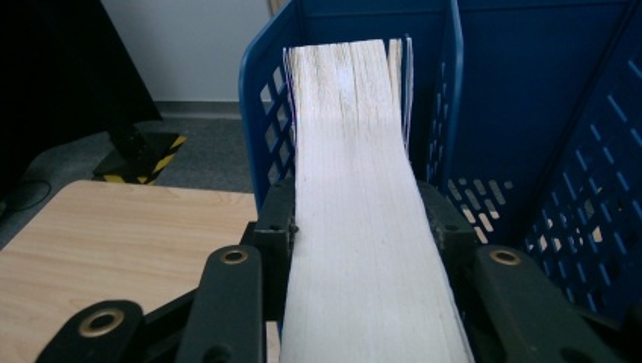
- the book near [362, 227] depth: 0.085 m.
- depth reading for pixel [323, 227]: 0.086 m.
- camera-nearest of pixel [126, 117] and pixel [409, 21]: Pixel [409, 21].
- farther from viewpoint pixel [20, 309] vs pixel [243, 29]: Pixel [243, 29].
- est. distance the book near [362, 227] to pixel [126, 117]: 1.603 m.
